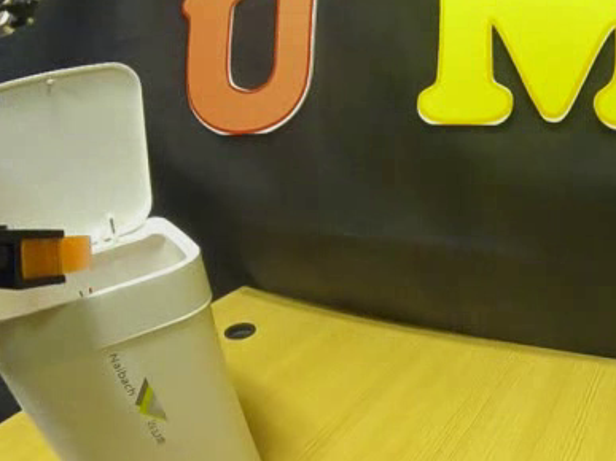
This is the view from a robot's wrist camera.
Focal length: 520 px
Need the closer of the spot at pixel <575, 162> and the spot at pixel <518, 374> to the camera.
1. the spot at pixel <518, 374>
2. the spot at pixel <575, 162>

2. the spot at pixel <575, 162>

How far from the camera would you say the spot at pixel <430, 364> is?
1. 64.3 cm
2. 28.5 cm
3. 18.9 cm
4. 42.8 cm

1. 64.3 cm

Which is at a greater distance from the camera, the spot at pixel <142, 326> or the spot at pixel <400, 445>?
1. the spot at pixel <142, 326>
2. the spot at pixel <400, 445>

2. the spot at pixel <400, 445>

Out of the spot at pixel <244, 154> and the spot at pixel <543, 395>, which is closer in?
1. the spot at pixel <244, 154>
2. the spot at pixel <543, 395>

2. the spot at pixel <543, 395>

